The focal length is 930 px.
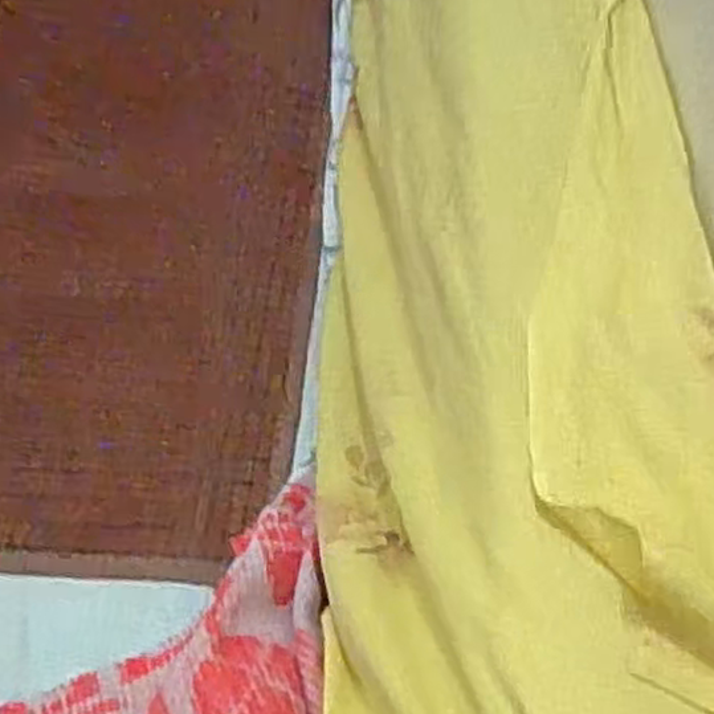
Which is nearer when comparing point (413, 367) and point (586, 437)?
point (586, 437)

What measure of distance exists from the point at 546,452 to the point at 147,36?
1027mm

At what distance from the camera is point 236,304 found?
1079 mm

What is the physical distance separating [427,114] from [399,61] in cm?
13.4

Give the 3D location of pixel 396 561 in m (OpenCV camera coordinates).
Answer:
(0.029, 0.150, 0.681)

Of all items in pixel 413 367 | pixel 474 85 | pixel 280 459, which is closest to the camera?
pixel 413 367

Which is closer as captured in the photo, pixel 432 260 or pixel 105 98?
pixel 432 260

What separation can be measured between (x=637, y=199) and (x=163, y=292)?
1.910 ft

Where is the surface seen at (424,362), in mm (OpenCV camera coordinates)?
(52, 5, 711)

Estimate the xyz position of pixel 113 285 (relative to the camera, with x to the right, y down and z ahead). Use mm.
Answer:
(-282, -82, 1088)

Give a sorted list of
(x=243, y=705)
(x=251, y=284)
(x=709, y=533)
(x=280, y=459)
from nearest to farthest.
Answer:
(x=709, y=533) < (x=243, y=705) < (x=280, y=459) < (x=251, y=284)

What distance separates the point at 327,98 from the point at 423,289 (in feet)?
2.03

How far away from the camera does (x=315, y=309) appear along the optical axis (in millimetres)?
1065

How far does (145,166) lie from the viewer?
1.25 meters

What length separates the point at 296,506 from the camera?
2.710ft

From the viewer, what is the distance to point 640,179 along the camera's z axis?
70.9cm

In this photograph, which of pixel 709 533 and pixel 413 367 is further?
pixel 413 367

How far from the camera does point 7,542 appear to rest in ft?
3.09

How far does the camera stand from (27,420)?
98.8cm

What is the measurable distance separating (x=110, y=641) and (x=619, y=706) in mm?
497

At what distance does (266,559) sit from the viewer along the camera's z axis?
29.70 inches

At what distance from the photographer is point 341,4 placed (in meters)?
1.34

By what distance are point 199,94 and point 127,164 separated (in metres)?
0.15
